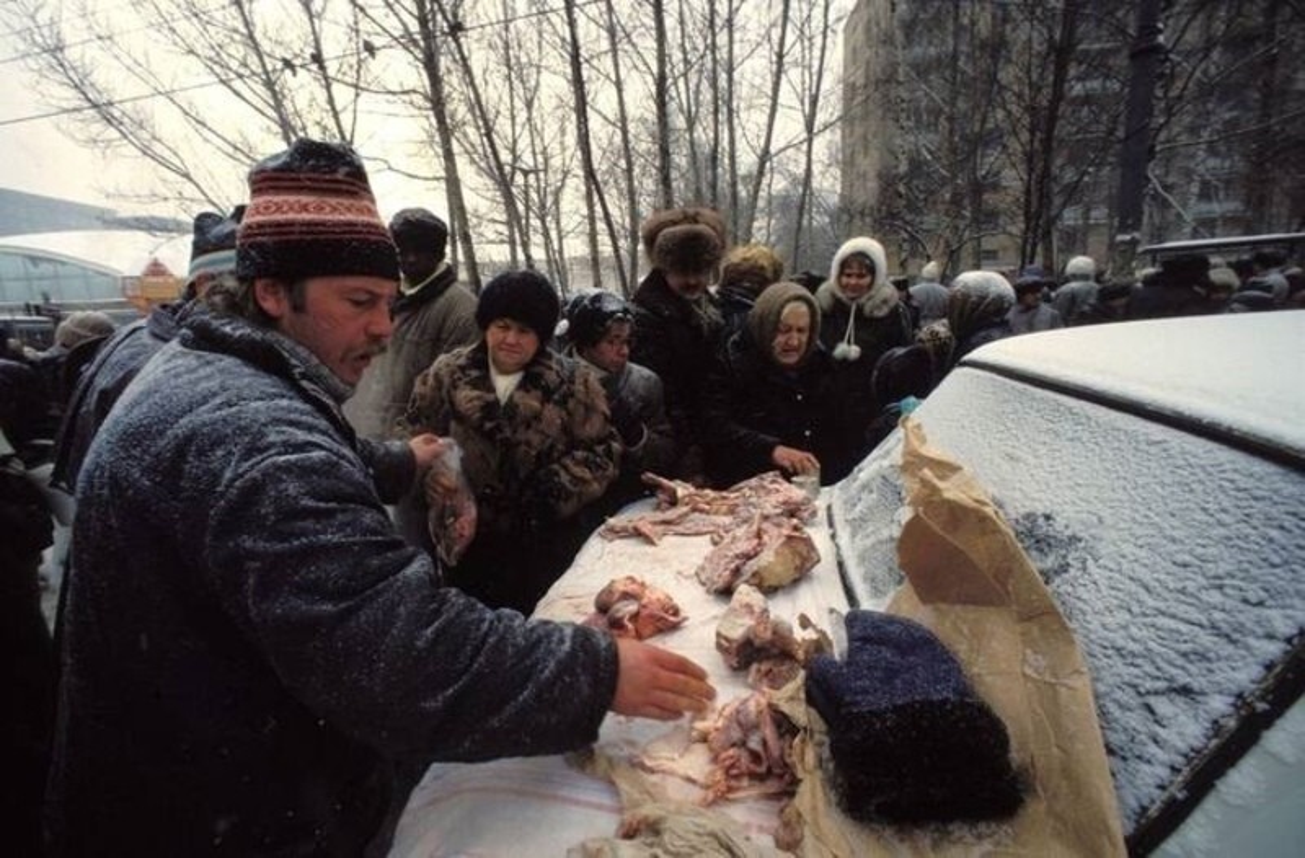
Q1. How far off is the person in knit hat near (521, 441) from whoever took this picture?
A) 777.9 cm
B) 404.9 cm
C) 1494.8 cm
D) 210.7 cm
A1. D)

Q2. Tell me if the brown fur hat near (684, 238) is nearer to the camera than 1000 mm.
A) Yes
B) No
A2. B)

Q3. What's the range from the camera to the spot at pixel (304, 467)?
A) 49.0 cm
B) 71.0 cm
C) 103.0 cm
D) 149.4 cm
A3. C)

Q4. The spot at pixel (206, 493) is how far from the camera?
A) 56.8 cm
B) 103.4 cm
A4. B)

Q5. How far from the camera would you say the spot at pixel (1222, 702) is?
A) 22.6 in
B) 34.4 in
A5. B)

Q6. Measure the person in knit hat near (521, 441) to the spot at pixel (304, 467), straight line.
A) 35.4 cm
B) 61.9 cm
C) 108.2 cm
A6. C)

